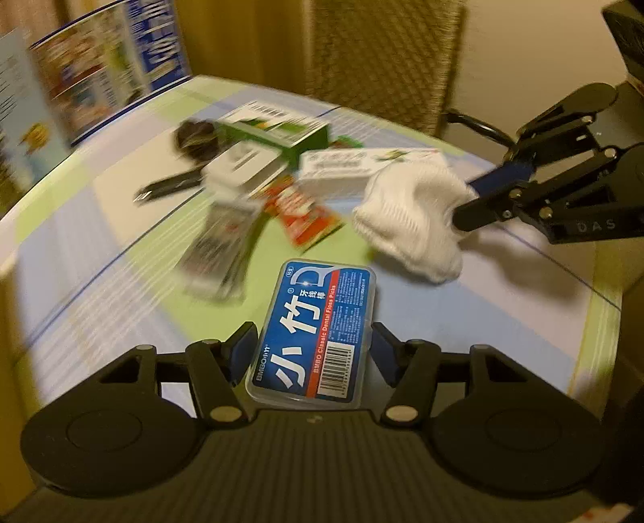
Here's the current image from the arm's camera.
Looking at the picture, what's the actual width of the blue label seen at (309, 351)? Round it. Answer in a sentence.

My estimate is 0.05 m.

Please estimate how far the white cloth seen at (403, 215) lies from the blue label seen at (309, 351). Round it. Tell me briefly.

~0.09 m

